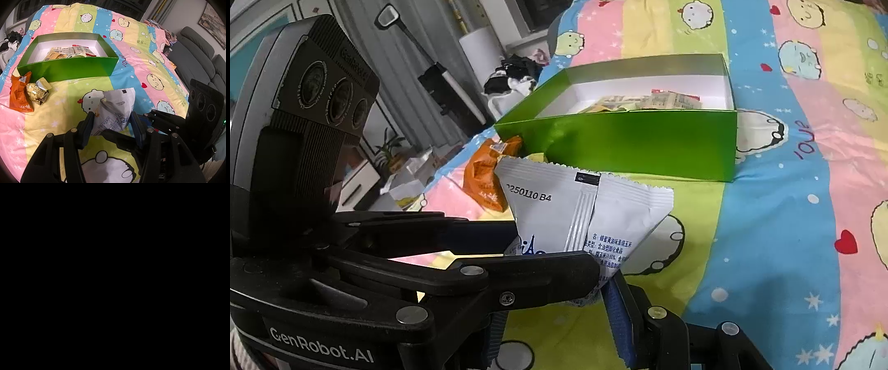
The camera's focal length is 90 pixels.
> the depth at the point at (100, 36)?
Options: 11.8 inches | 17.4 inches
11.8 inches
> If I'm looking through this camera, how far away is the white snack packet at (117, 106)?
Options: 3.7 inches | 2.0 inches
3.7 inches
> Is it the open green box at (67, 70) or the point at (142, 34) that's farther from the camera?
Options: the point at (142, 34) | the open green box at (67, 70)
the point at (142, 34)
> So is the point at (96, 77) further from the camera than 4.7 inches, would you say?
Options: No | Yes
Yes
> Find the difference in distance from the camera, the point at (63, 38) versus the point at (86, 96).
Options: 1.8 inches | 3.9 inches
1.8 inches
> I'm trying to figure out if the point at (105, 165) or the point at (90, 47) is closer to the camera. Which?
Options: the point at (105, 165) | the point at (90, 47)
the point at (105, 165)
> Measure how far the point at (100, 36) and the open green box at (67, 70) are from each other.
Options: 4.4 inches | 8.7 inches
8.7 inches
